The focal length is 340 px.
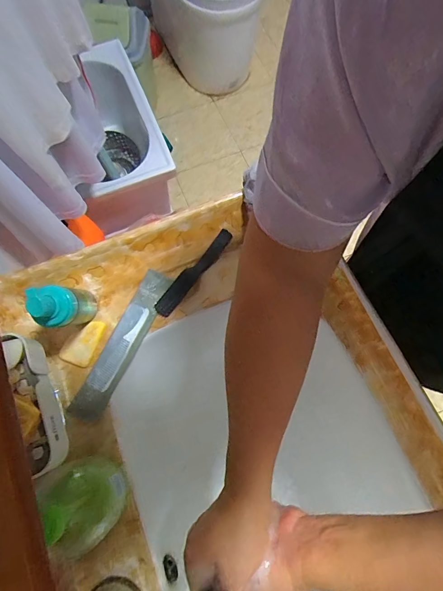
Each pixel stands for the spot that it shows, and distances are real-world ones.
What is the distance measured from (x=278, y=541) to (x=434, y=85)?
0.359 metres

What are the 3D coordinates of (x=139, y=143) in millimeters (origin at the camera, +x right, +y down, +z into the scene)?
(-346, -640, 1455)

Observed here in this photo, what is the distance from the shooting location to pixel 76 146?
648mm

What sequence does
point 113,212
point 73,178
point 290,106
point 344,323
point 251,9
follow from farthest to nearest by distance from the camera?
1. point 251,9
2. point 113,212
3. point 73,178
4. point 344,323
5. point 290,106

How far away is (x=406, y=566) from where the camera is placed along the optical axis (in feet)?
0.844

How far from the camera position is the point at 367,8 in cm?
14.7

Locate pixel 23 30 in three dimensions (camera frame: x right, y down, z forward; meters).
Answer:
(-0.286, -0.382, 0.498)

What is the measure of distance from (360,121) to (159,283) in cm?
36.1

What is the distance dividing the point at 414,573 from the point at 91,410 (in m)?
0.365

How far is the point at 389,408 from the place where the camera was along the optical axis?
438 mm

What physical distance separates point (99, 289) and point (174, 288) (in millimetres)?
106

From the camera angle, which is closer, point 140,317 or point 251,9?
point 140,317

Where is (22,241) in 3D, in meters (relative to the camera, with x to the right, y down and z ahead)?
(-0.325, -0.088, 0.564)

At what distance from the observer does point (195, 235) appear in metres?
0.502

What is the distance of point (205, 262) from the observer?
503 millimetres

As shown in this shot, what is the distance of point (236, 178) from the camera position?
1.635 meters

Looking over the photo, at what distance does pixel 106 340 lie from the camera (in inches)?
18.70

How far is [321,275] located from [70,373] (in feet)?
1.156

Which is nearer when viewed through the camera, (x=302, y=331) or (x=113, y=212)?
(x=302, y=331)

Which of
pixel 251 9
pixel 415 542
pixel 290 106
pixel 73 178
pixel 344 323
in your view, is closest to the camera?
pixel 290 106

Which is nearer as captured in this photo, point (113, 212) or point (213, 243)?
point (213, 243)

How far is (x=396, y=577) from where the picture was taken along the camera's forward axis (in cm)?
25.7

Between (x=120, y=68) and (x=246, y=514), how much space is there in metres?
1.312
